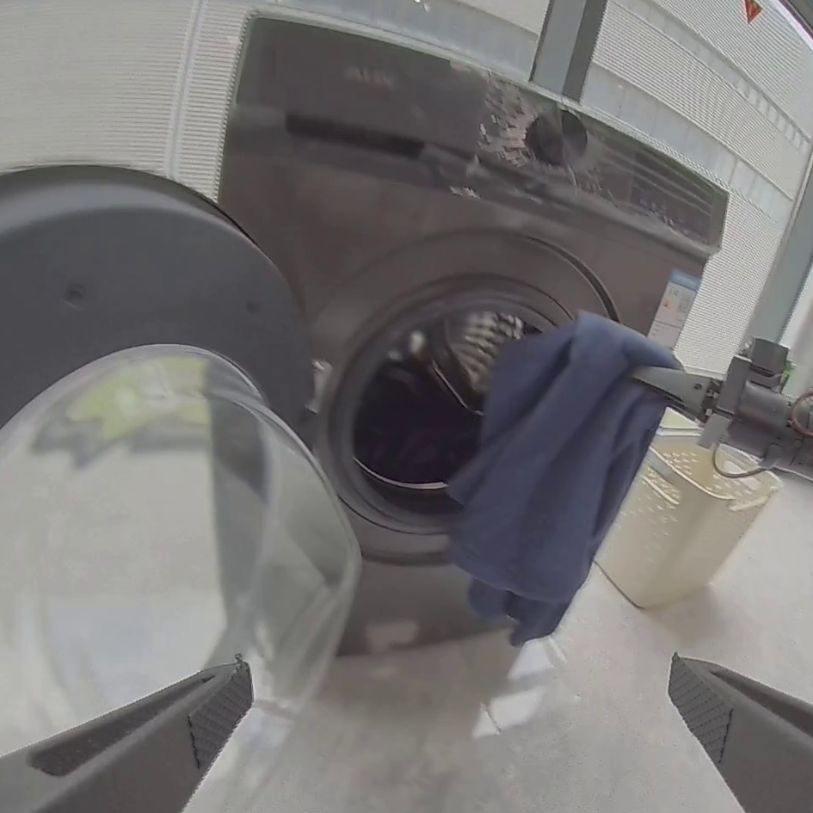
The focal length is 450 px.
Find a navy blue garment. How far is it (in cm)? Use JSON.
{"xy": [569, 427], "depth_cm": 38.3}
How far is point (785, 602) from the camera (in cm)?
110.2
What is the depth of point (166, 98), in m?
0.741
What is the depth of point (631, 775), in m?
0.609
